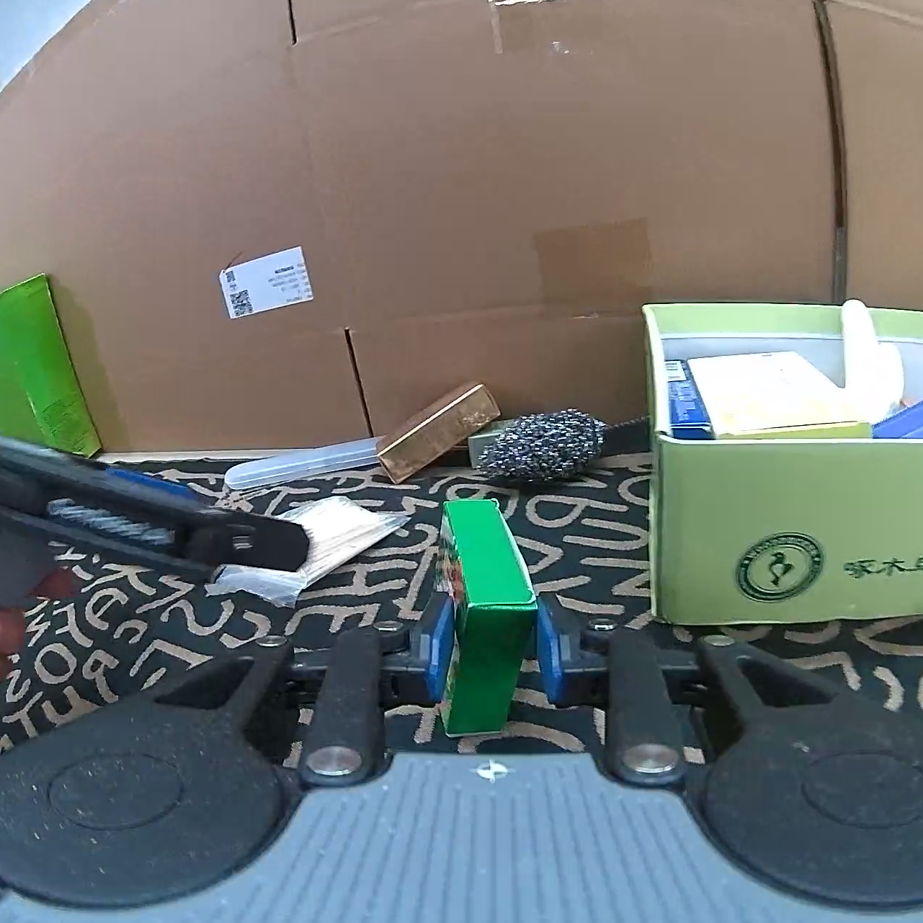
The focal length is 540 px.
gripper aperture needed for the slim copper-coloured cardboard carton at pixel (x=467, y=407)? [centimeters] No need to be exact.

3 centimeters

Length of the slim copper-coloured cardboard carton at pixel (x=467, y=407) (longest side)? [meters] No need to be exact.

0.08 meters

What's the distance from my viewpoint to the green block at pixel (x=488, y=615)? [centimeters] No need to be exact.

11 centimeters

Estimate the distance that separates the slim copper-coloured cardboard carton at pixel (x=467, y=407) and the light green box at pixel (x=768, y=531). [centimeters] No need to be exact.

21 centimeters

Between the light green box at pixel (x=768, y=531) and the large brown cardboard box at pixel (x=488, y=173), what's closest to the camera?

the light green box

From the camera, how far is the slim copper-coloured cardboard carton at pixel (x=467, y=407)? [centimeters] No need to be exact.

34 centimeters

